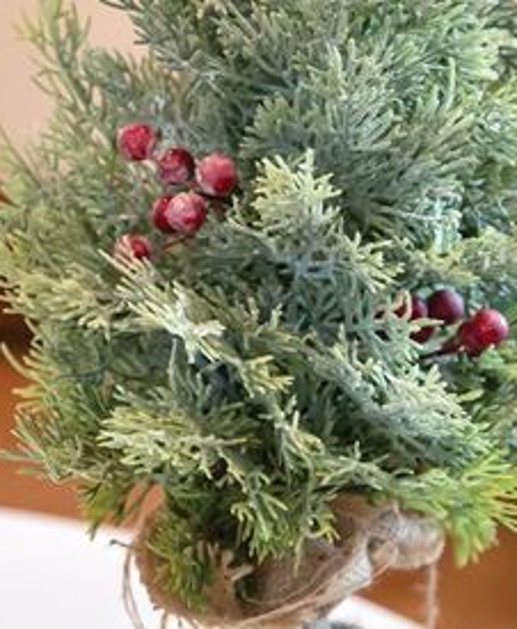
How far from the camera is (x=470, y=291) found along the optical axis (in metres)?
0.89

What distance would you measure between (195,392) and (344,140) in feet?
0.35

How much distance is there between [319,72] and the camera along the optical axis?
830 millimetres

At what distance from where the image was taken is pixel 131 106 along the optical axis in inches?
35.4

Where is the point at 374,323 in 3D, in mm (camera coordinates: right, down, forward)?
(42, 3, 845)

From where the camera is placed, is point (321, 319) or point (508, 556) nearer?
point (321, 319)

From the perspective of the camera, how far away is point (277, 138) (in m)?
0.85

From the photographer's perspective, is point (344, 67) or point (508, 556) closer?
point (344, 67)

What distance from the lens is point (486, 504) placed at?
2.86ft

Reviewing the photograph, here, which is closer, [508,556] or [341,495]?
[341,495]

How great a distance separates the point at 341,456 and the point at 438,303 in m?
0.07

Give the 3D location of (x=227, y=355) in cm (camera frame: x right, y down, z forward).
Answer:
(-1, 1, 83)

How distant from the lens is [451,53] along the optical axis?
850 mm

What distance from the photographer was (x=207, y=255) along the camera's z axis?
2.83 ft

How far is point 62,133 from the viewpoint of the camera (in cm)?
91

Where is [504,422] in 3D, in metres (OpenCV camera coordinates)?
(0.09, 0.04, 0.88)

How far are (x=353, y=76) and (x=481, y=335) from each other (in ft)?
0.38

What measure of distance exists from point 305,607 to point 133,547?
0.23 ft

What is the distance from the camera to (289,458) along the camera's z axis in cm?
84

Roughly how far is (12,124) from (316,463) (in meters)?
3.07

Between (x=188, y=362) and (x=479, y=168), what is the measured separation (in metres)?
0.14
